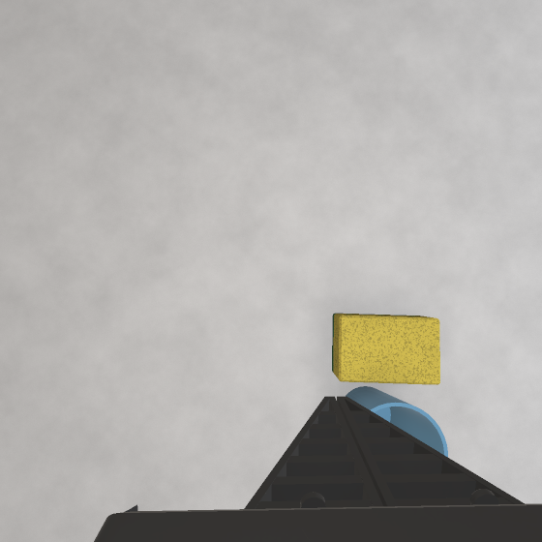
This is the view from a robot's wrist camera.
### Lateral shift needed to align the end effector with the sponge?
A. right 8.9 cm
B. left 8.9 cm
A

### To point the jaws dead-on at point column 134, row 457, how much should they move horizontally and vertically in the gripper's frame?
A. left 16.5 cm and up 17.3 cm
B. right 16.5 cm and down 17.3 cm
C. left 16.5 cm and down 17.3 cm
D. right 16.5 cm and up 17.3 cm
C

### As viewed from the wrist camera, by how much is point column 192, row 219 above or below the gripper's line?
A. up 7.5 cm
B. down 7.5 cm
A

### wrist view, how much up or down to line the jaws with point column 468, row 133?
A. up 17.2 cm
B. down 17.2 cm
A

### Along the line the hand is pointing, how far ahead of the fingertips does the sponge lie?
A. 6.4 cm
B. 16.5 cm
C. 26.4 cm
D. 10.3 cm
B

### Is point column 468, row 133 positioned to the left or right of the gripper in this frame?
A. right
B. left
A

